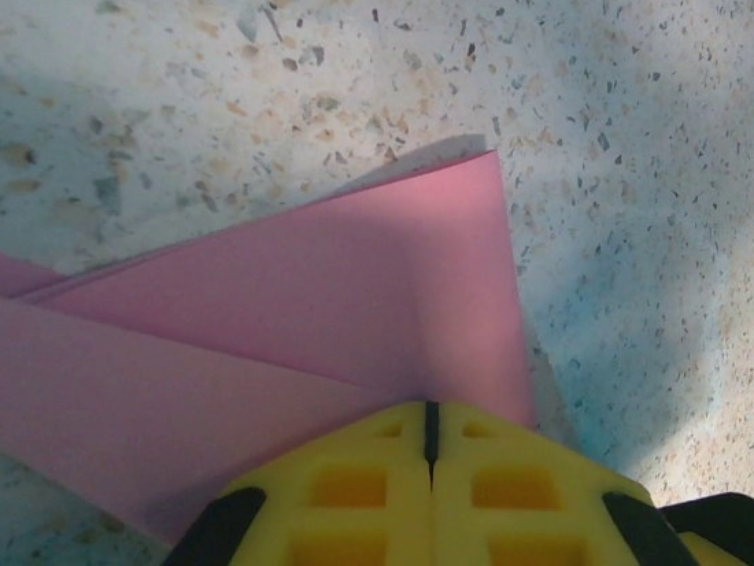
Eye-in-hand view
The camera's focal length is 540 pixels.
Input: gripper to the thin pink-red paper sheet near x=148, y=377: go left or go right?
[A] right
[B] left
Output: [B] left
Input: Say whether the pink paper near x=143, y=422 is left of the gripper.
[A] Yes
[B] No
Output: [A] Yes
